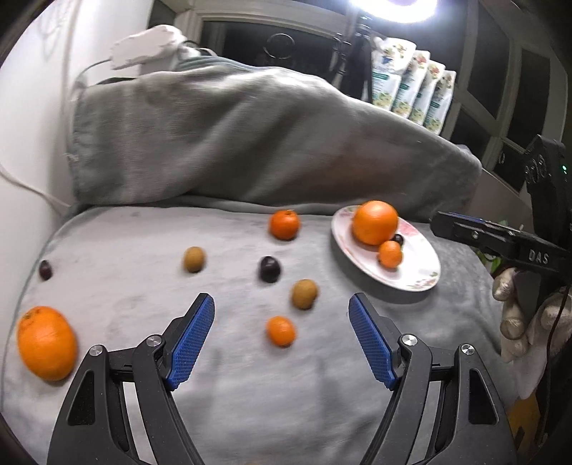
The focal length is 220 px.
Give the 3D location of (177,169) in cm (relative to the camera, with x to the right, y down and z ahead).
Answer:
(-14.0, -9.2, 26.2)

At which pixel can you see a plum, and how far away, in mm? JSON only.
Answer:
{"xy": [269, 269], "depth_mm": 230}

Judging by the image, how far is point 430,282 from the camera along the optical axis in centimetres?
23.5

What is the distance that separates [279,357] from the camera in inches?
6.78

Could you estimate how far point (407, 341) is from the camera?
0.070m

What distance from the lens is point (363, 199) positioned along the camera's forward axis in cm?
37.5

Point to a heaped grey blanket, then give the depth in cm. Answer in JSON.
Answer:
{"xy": [250, 135], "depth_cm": 25.8}

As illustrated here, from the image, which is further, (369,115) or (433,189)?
(433,189)

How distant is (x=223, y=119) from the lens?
0.785ft

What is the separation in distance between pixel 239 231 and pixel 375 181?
0.244 m

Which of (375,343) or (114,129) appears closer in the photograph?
(375,343)

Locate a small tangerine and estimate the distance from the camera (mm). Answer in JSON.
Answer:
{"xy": [281, 330], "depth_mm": 176}

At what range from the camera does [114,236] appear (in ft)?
0.759

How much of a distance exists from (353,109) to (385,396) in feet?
1.130

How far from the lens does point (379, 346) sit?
0.244ft

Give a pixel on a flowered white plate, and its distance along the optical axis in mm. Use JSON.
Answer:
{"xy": [422, 275], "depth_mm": 259}

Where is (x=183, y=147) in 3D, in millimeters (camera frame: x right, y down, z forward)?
(-129, -118, 251)

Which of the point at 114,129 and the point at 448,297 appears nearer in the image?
the point at 114,129

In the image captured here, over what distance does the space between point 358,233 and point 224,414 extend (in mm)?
270

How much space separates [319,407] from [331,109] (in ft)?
1.105

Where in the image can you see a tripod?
(351,49)

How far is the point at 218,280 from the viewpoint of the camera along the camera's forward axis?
0.735 ft
